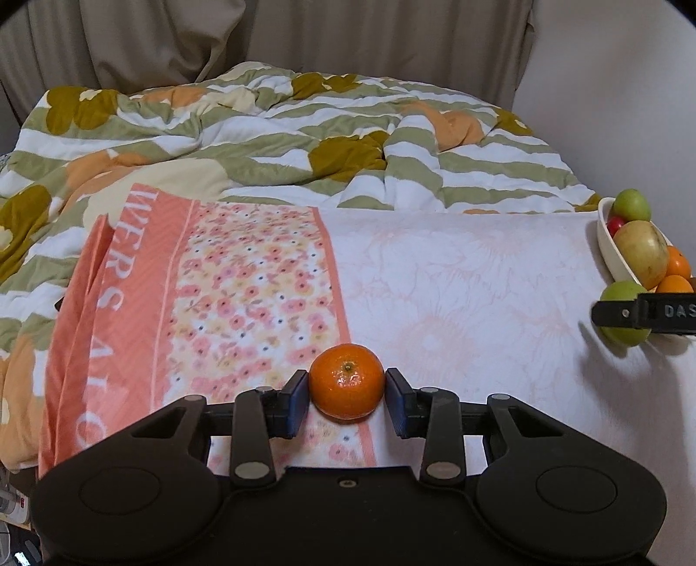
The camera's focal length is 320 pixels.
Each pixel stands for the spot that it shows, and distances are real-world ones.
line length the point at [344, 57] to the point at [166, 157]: 85 cm
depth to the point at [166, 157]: 57 cm
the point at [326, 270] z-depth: 21 cm
